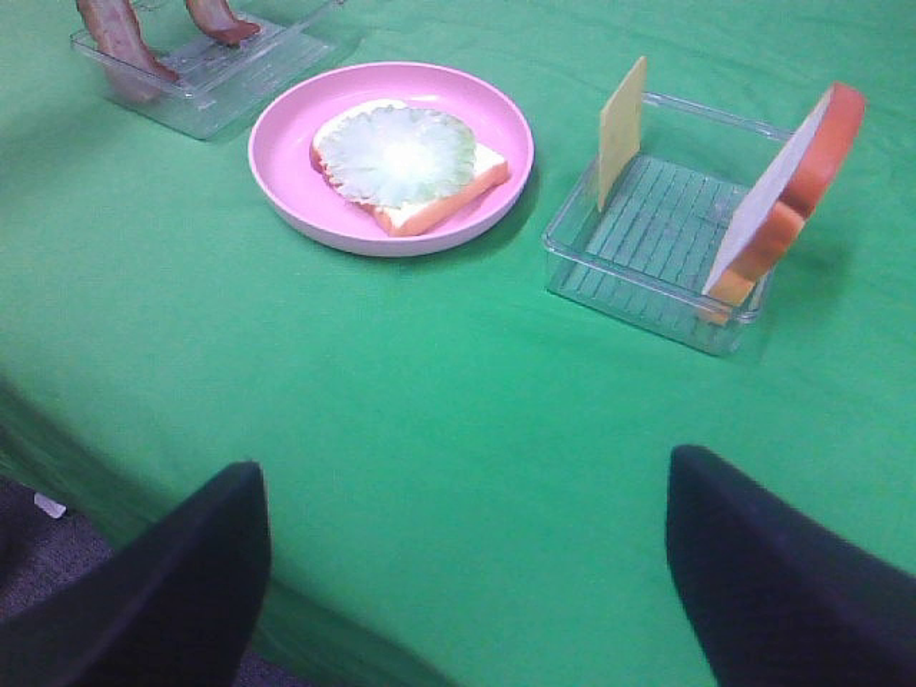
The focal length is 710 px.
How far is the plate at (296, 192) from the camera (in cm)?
50.3
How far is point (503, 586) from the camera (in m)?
0.345
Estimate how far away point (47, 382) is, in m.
0.418
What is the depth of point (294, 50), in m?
0.648
